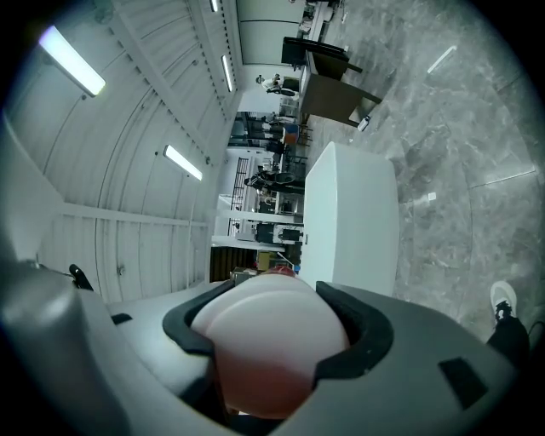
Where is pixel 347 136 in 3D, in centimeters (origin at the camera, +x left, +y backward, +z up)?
(-100.5, -148.6, 117.7)

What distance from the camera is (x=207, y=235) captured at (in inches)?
137.06

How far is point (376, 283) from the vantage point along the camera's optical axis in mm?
689

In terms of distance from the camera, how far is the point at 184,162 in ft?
6.17

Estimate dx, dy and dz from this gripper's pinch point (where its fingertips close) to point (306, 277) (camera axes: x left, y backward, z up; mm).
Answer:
(-304, -1061, -492)

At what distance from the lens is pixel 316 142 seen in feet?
9.14

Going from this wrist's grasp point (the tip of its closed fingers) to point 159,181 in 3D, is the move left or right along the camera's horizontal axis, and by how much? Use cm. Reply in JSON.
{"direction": "left", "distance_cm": 197.5}

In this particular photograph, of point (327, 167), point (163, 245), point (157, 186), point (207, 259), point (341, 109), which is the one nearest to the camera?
point (327, 167)

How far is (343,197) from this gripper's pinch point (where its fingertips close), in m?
0.78

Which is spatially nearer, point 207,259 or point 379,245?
point 379,245

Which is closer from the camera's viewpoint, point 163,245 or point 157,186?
point 157,186

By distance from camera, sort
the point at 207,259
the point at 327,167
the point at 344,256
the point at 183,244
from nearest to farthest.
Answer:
the point at 344,256
the point at 327,167
the point at 183,244
the point at 207,259

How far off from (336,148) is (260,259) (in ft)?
10.52

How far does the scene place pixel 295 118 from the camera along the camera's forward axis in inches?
158.05

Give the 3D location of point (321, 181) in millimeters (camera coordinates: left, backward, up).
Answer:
(-379, -1000, 318)

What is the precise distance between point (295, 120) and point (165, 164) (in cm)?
440.7

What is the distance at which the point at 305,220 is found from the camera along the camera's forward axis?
140.5cm

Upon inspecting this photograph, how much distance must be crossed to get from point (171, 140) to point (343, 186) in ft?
9.29

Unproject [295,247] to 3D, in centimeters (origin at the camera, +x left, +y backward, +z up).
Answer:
(-55.1, -351.9, -74.5)

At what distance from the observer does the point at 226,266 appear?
13.960ft

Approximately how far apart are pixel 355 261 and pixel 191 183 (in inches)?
131.70

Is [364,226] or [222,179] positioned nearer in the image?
[364,226]

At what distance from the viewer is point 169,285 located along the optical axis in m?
2.06

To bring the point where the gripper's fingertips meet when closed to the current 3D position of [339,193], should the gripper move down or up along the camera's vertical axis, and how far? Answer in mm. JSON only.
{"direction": "up", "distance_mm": 217}

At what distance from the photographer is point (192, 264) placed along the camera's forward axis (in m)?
2.99

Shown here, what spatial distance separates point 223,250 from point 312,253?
3.81 meters

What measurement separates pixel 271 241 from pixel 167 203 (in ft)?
9.14
